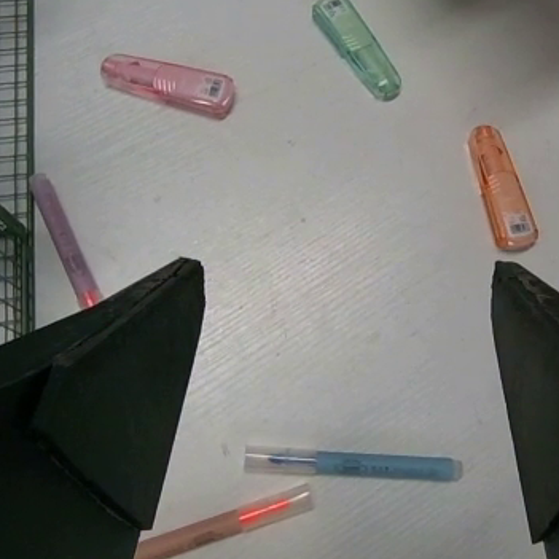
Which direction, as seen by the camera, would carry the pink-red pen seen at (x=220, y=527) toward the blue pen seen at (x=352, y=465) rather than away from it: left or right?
right
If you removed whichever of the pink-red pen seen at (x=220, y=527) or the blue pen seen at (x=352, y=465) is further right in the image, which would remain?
the pink-red pen
